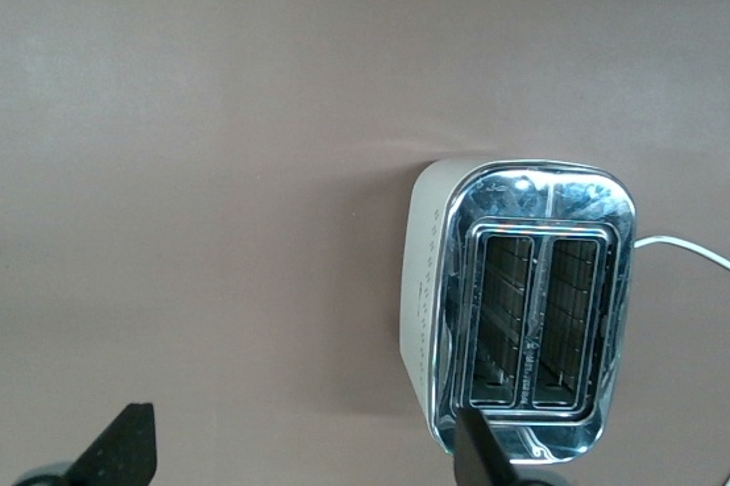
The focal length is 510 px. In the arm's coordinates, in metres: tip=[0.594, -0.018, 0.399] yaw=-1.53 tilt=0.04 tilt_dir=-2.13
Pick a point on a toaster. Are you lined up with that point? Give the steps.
Toaster: at (526, 310)
Going straight down, the gripper lands at: (318, 237)
Error right in the image ~ 0.168 m
Error up in the image ~ -0.038 m
Image right, in the arm's axes = (cos(yaw), sin(yaw)) = (cos(-1.53), sin(-1.53)) = (0.041, -0.999)
Image up, in the arm's axes = (-sin(yaw), cos(yaw)) = (0.999, 0.041)
Move = error right * image right + error up * image up = 0.168 * (0.041, -0.999) + (-0.038) * (0.999, 0.041) = (-0.031, -0.169) m
Goal = tip + move = (0.594, -0.018) + (-0.031, -0.169) = (0.563, -0.187) m
Length of the move = sqrt((-0.031)**2 + (-0.169)**2) = 0.172 m
Lined up (within 0.02 m)? 0.172 >= 0.02, so no
